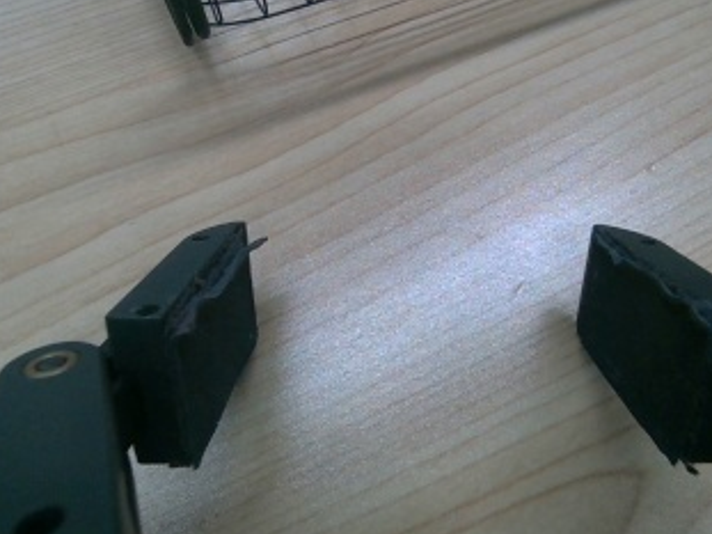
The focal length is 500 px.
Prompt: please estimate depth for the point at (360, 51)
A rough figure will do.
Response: 14 cm

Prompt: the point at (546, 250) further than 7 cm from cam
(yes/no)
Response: yes

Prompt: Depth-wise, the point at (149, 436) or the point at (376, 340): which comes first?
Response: the point at (149, 436)

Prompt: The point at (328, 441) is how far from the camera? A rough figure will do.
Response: 10 cm

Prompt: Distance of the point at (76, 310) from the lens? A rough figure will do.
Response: 11 cm

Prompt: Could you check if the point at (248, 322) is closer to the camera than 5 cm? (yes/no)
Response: no

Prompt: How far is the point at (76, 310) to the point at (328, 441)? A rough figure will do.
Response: 6 cm

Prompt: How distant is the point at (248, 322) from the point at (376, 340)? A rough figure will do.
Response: 3 cm

